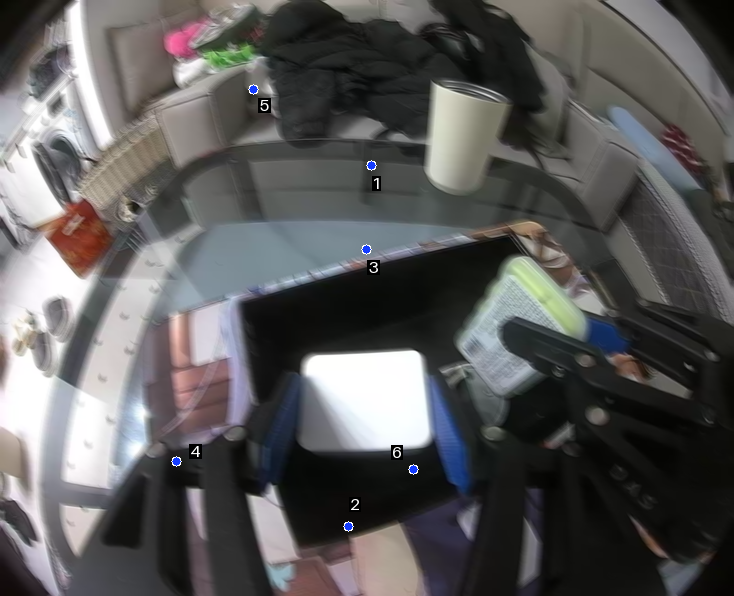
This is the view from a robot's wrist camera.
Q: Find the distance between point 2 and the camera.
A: 0.080 m
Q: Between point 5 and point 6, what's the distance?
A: 0.935 m
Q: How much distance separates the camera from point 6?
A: 0.146 m
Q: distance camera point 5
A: 0.617 m
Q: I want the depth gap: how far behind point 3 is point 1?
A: 0.092 m
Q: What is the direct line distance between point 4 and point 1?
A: 0.381 m
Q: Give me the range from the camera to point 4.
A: 0.062 m
